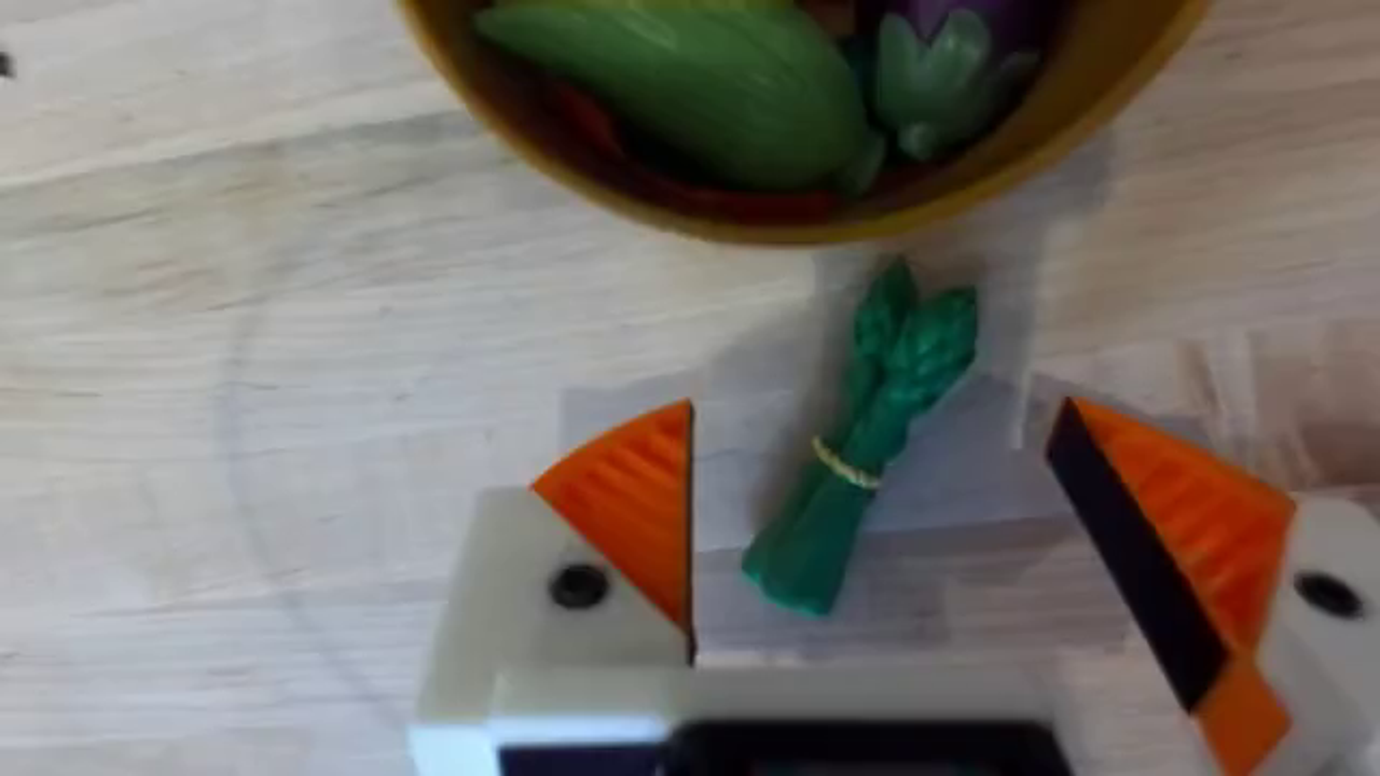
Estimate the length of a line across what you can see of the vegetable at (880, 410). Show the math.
Physical size ~ 8.9 cm
Opposite edges: (790, 606), (933, 296)
Size in pixels = sqrt((933 - 790)**2 + (606 - 296)**2) = 341 px
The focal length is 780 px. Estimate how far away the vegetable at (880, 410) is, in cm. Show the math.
Distance from the camera = focal length * physical size / size in pixels = 780 * 8.9 / 341 = 20.4 cm
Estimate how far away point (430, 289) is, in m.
0.232
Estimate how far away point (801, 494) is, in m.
0.212
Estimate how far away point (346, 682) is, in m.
0.254
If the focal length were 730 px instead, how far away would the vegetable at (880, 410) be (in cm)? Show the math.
Distance from the camera = focal length * physical size / size in pixels = 730 * 8.9 / 341 = 19.1 cm
